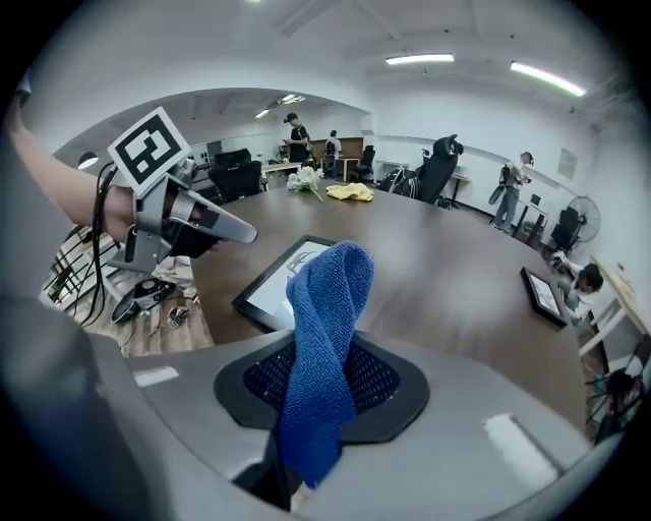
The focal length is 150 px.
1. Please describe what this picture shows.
A fisheye view from a gripper shows a textured item held over a brown table, with a second hand-worn device at the left and several people in the office-like room beyond.
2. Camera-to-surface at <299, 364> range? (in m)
0.072
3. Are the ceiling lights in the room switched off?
No, they are lit.
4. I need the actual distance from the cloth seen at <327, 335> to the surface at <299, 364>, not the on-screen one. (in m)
0.022
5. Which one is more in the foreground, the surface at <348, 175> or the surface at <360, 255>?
surface at <360, 255>
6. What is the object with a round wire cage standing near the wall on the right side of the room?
An electric fan
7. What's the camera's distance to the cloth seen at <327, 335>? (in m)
0.082
